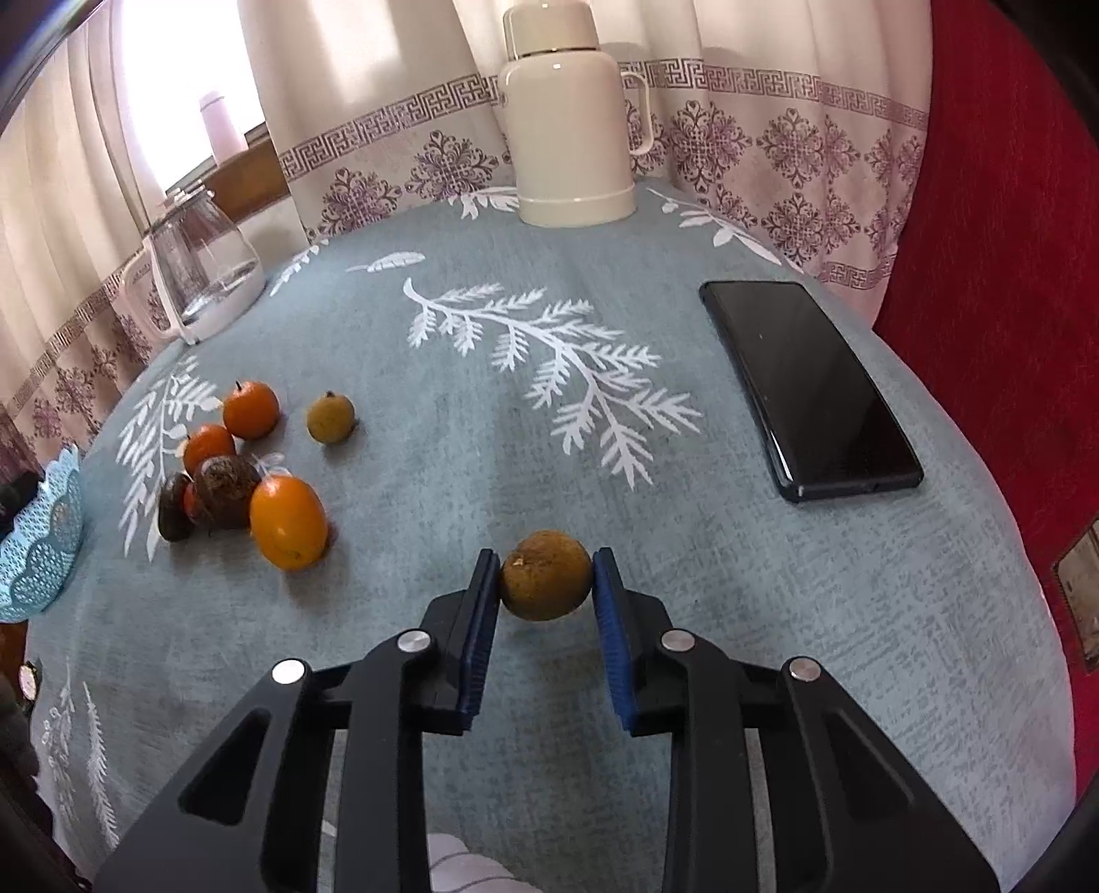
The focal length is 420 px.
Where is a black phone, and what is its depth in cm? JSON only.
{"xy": [833, 438], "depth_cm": 15.2}
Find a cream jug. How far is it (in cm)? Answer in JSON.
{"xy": [562, 100], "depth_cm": 28.1}
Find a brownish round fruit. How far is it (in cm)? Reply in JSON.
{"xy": [547, 571], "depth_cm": 10.7}
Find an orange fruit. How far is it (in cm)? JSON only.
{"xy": [288, 522], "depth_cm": 14.8}
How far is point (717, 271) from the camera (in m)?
0.266
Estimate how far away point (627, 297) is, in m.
0.258
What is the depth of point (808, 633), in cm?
10.8
